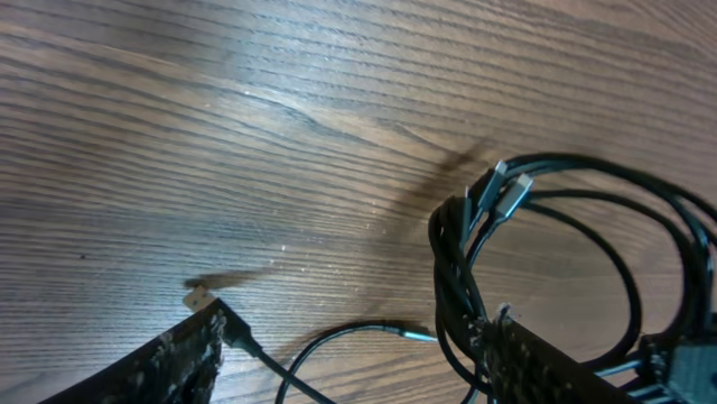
| the point at column 307, row 323 depth from viewpoint | 23.5 centimeters |
| camera-to-point at column 629, row 89 distance | 28.1 centimeters |
| the point at column 198, row 153 vs the point at column 279, row 257 closest | the point at column 198, row 153 |
| nearest to cam (the point at column 504, row 94|the point at column 570, row 319) | the point at column 504, row 94 |
| sensor-to-point at column 527, row 100 distance | 24.7 centimeters |
| distance from the point at column 198, row 153 to the point at column 307, row 323 | 12.5 centimeters |
